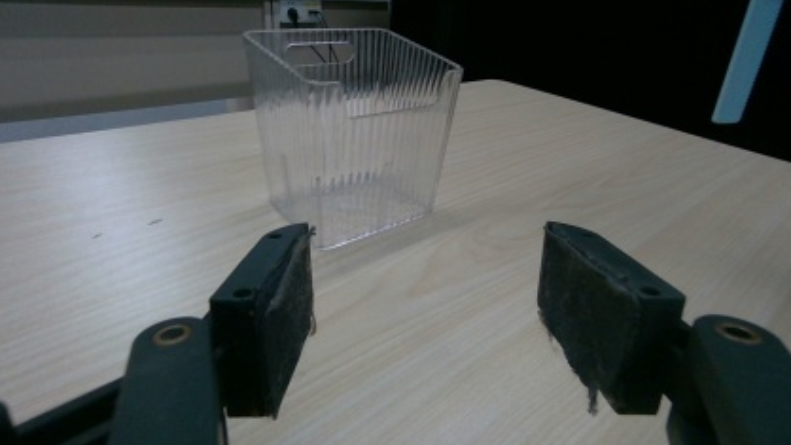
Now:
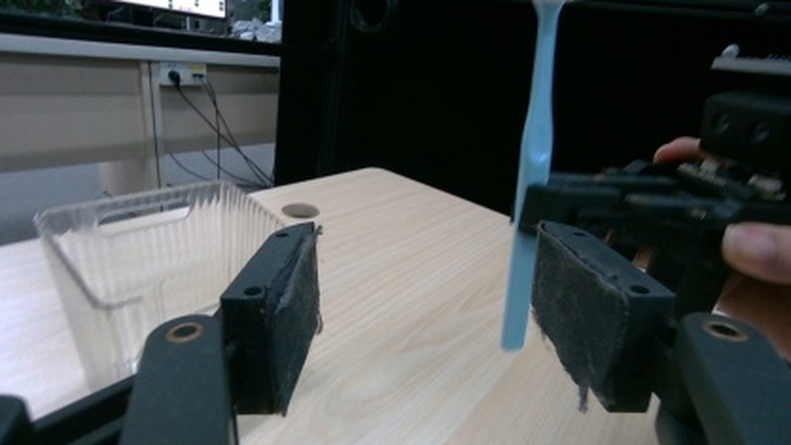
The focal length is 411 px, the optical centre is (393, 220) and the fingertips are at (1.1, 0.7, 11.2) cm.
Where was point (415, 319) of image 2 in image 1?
[553, 188]
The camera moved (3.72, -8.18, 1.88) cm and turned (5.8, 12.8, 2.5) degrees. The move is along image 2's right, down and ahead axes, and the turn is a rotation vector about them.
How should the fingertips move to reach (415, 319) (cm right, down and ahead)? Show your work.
In image 1: (553, 188)
Lens distortion: small
Corrected for the turn = (553, 188) rotated by (-5.8, -12.8, -2.5) degrees = (453, 226)
Disparity in y = 226 - 319 = -93 px
Pixels from centre = 226 - 220 = 6 px
Depth = (focal length * move down - pixels from centre * move ahead) / disparity = (411 * (-8.18) - 6 * 1.88) / (-93) = (-3361.98 - 11.28) / (-93) = -3373.26 / (-93) = 36.3 cm
Right of the camera = (x - centre x) * depth / focal length = (415 - 393) * 36.3 / 411 = 1.9 cm
Down from the camera = (y - centre y) * depth / focal length = (319 - 220) * 36.3 / 411 = 8.7 cm
Offset = (right, down, depth) - fingertips = (1.9, 8.7, 36.3) - (1.1, 0.7, 11.2) = (0.8, 8.0, 25.1) cm
Would closing now pinch that exact spot? no
